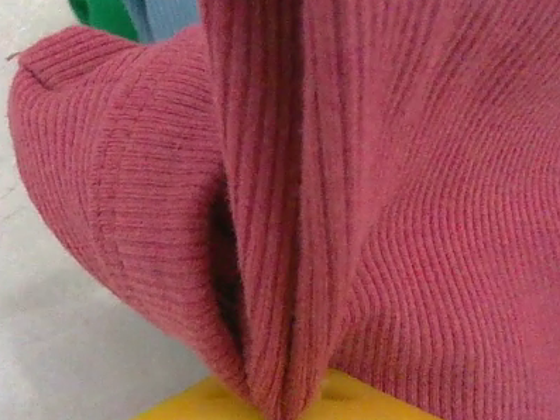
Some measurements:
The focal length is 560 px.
Measured from the camera, the closer of the spot at (16, 371) and the spot at (487, 224) is the spot at (487, 224).
Measured from the camera, the closer of the spot at (302, 271) and the spot at (497, 391) is the spot at (302, 271).
Measured from the camera, the closer of the spot at (456, 14) and the spot at (19, 254) is the spot at (456, 14).
The 3D distance between the spot at (487, 224) and the spot at (19, 254) comes to 16.2 centimeters.
The spot at (265, 372) lies at roughly 6.9 centimeters from the camera.
